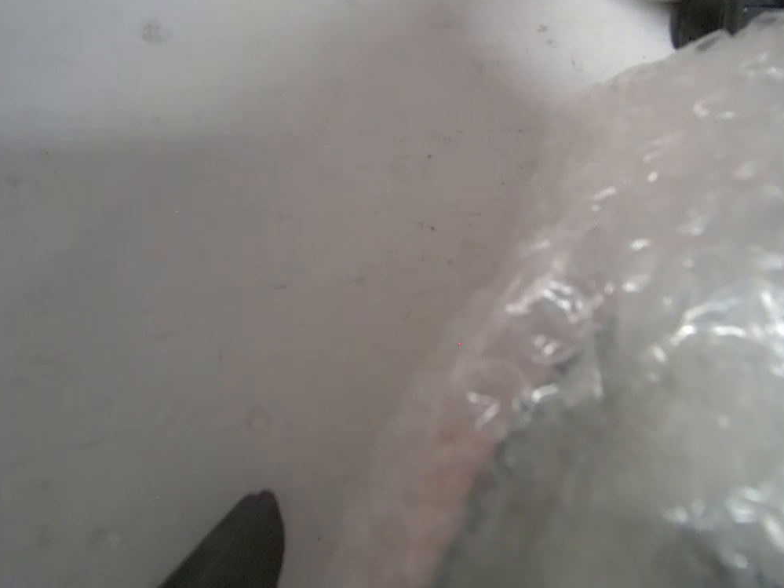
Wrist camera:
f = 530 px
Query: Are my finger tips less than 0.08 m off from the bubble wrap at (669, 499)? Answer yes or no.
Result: Yes.
